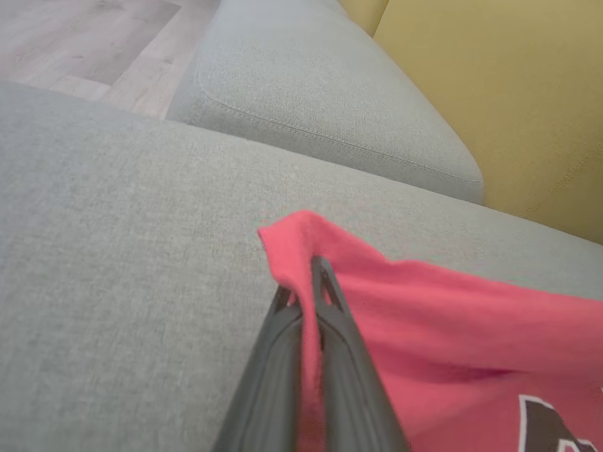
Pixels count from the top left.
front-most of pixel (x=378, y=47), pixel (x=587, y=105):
Pixel (x=587, y=105)
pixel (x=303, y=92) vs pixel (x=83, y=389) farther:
Pixel (x=303, y=92)
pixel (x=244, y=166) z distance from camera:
255 millimetres
